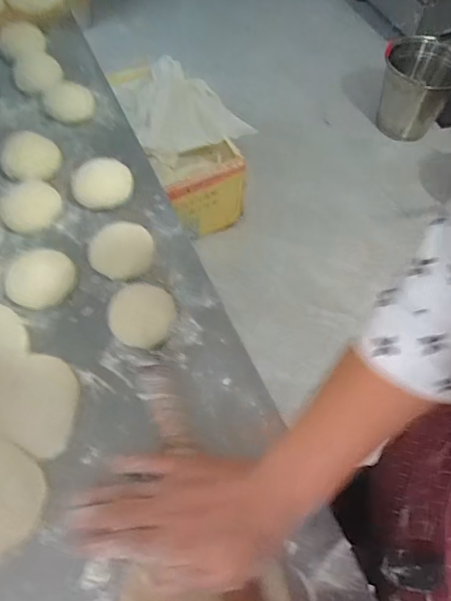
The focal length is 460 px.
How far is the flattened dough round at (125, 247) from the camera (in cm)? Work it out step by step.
Opposite edges: (88, 251), (155, 251)
Physical span ~ 7.4 cm
Span in pixels = 155 - 88 = 67 px
Depth = focal length * physical span / span in pixels = 460 * 7.4 / 67 = 50.8 cm
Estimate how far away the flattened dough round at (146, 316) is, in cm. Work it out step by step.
Opposite edges: (107, 316), (176, 316)
Physical span ~ 6.8 cm
Span in pixels = 176 - 107 = 69 px
Depth = focal length * physical span / span in pixels = 460 * 6.8 / 69 = 45.3 cm
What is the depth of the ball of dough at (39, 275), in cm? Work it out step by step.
Opposite edges: (3, 280), (76, 280)
Physical span ~ 7.6 cm
Span in pixels = 76 - 3 = 73 px
Depth = focal length * physical span / span in pixels = 460 * 7.6 / 73 = 47.9 cm
